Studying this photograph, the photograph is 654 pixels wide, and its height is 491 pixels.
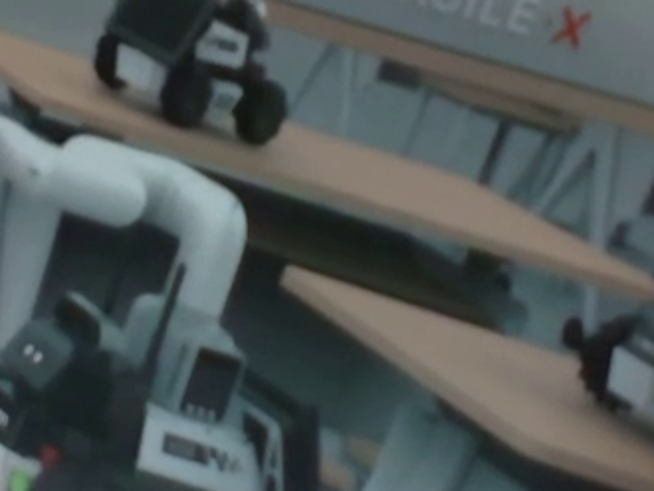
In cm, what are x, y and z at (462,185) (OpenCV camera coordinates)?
(1.6, -0.7, 14.5)

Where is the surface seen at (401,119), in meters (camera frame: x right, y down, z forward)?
(0.009, -0.015, 0.148)

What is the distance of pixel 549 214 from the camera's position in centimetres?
14.1

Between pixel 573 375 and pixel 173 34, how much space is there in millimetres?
68

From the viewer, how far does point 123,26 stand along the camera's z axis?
6.41 inches

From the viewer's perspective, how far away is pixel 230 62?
0.513 ft

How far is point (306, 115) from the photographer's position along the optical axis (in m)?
0.15

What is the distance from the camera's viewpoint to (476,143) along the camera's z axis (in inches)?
5.68

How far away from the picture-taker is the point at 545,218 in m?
0.14

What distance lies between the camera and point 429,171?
0.480 ft

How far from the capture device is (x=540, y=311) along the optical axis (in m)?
0.14
